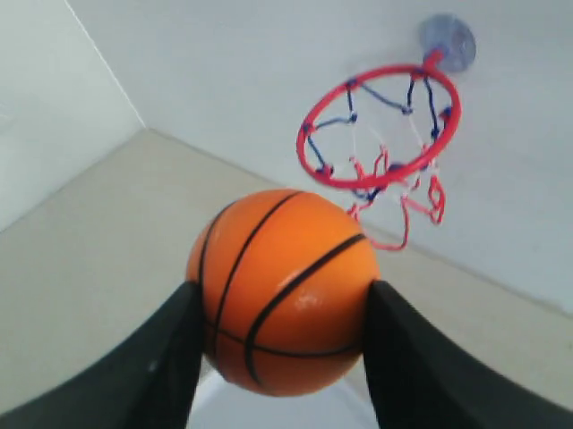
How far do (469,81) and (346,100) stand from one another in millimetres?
106

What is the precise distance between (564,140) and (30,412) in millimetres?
305

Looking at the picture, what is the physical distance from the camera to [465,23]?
10.84 inches

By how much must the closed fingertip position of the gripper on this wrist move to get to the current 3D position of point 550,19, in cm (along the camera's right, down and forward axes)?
(14.2, -12.7, 11.8)

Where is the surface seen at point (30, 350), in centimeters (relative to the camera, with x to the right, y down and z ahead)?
(-31.9, 19.4, 55.8)

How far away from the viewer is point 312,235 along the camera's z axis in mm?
110

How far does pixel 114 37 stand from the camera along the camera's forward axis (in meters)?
0.73

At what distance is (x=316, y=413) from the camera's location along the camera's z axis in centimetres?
38.2

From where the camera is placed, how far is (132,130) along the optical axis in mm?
923

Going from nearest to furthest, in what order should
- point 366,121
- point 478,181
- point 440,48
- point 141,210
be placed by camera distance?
point 440,48
point 478,181
point 366,121
point 141,210

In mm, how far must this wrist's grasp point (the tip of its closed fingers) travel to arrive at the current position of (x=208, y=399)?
358

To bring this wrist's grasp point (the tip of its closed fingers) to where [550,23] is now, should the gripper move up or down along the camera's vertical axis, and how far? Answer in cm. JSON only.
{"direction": "up", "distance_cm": 12.5}

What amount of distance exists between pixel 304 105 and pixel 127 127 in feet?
1.90

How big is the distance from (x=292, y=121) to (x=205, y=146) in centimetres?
29.8

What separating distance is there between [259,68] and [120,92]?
1.678 ft

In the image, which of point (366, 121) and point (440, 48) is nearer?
point (440, 48)

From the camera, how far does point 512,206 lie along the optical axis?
342 millimetres

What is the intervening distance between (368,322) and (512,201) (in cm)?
27.3

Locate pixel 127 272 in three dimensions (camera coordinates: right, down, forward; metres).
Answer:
(-0.215, 0.104, 0.605)

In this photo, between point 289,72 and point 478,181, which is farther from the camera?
point 289,72

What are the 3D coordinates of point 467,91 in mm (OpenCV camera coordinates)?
(125, -72, 305)

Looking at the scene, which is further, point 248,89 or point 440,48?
point 248,89

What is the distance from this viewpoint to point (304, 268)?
0.10m

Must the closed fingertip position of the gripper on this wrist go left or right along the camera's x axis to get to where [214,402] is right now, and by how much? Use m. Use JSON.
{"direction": "left", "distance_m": 0.067}

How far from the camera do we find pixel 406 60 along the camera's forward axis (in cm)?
32.5

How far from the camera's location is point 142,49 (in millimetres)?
673

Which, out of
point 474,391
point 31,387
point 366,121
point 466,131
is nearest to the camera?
point 474,391
